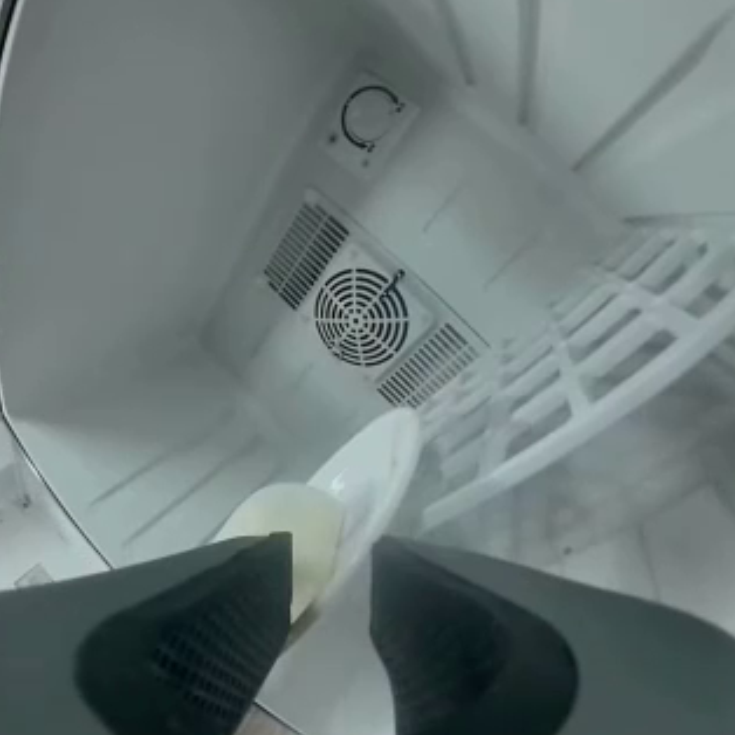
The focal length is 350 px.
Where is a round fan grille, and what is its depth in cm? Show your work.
Pixel: (359, 312)
Edge pixels: (361, 268), (361, 368)
Size in pixels = 368 − 268 = 100 px
Real size ≈ 8.1 cm
Depth = focal length × real size / size in pixels = 350 × 8.1 / 100 = 28.4 cm
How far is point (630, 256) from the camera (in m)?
0.132
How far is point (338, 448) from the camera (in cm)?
34.5
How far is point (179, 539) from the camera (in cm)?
25.2
